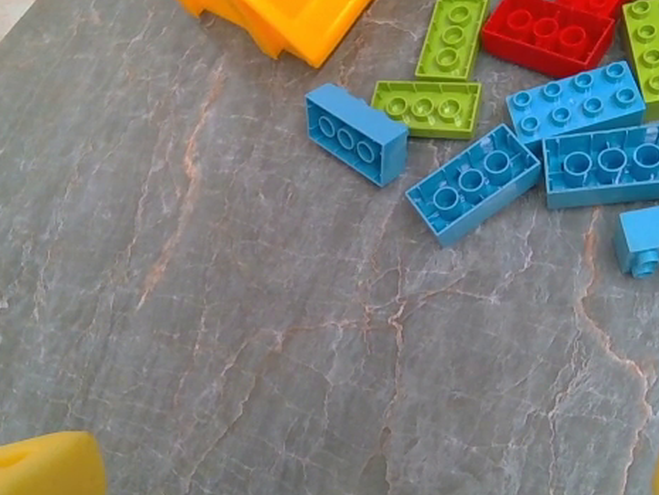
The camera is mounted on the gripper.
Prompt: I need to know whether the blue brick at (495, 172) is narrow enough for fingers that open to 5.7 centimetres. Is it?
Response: Yep

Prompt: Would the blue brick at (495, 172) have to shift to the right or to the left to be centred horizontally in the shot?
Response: Left

